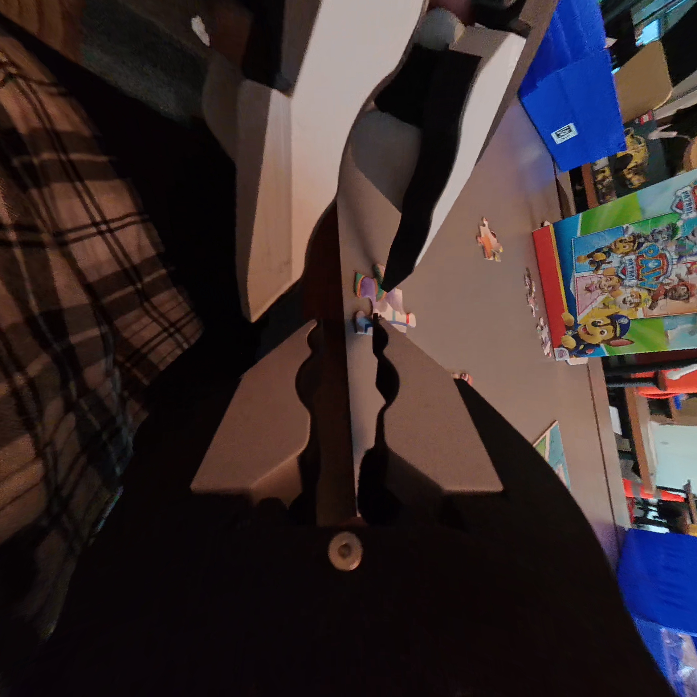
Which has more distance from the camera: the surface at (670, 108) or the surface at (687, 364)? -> the surface at (670, 108)
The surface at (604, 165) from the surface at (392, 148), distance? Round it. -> about 87 inches
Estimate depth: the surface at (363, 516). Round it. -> about 5 inches
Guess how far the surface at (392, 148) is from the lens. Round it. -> about 5 inches
